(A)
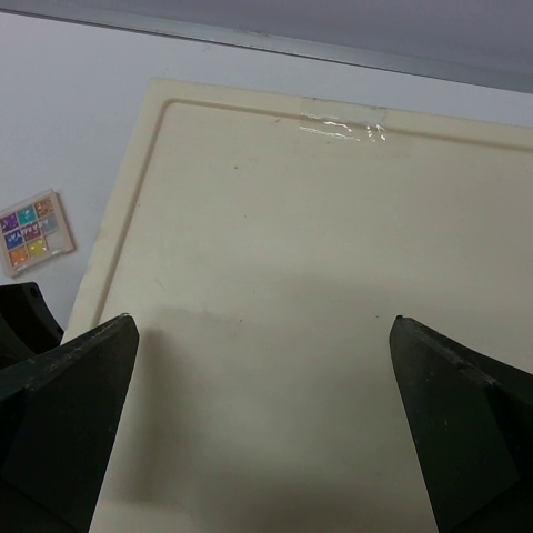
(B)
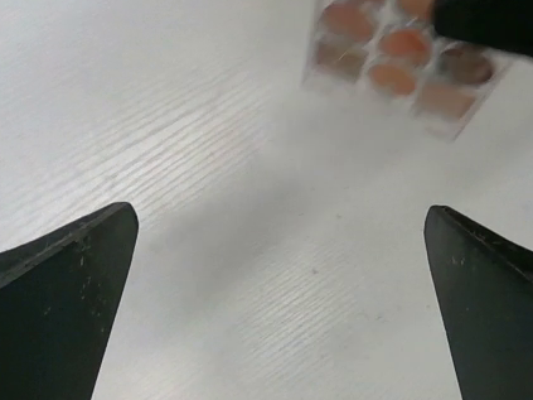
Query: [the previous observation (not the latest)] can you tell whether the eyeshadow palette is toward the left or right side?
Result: left
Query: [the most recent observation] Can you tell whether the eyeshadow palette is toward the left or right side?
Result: right
